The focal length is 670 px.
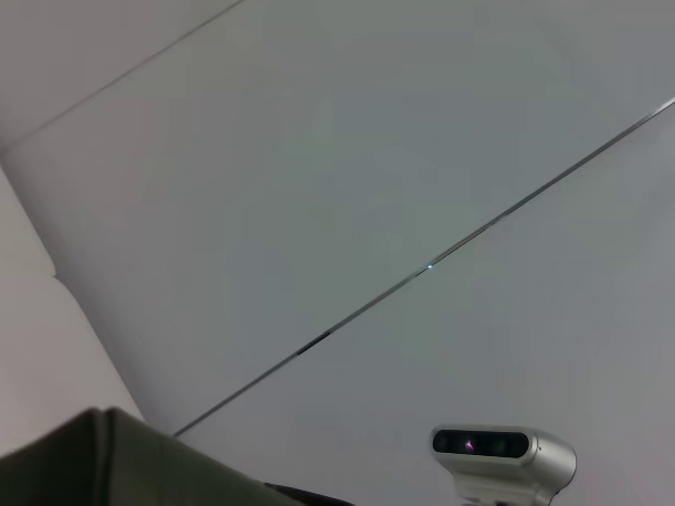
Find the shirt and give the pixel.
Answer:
[112, 474]

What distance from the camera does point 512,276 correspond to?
718 mm

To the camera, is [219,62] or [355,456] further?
[219,62]

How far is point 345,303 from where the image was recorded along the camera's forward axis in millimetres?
726

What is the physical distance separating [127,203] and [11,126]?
17.6cm

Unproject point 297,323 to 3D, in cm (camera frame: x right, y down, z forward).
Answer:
(-4.3, 7.6, 72.4)

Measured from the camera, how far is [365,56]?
0.787m

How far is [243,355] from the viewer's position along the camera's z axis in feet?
2.362

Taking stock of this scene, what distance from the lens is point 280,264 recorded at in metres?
0.740

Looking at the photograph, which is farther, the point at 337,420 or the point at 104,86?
the point at 104,86

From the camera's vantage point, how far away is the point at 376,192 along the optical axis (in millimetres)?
750

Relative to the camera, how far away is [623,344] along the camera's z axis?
69.4cm

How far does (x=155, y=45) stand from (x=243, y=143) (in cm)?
16.7

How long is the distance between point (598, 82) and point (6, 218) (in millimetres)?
638

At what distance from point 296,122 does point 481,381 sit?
353 mm

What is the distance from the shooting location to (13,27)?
2.709ft

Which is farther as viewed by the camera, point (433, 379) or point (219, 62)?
point (219, 62)

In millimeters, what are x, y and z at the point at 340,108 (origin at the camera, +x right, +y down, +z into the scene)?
(4, -165, 775)
